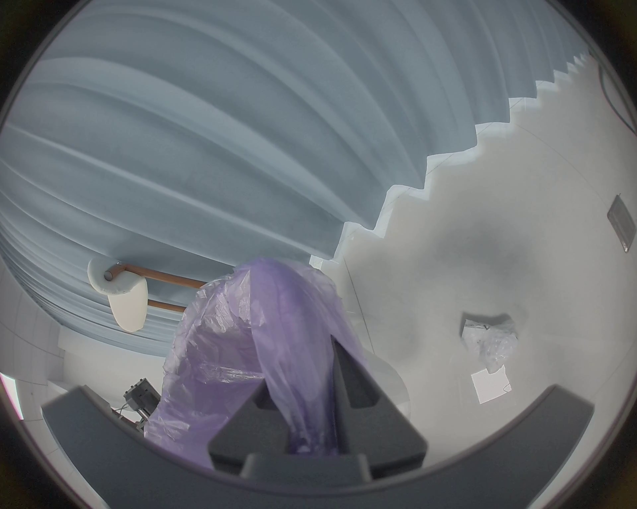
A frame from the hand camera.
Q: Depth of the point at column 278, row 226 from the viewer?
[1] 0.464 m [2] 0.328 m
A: 1
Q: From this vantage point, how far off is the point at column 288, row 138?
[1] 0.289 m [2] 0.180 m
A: 1
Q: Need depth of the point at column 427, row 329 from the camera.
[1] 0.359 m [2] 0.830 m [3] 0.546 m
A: 1
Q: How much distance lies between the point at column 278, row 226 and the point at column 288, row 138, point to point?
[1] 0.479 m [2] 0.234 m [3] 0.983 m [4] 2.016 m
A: 2
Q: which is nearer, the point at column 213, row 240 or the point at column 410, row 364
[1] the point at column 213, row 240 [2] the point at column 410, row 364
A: 2
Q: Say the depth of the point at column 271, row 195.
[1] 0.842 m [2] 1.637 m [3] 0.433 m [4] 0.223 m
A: 3
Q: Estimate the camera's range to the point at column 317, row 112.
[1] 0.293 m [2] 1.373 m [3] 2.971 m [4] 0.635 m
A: 1
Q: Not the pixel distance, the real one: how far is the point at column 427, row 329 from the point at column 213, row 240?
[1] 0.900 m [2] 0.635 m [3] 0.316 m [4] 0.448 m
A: 2
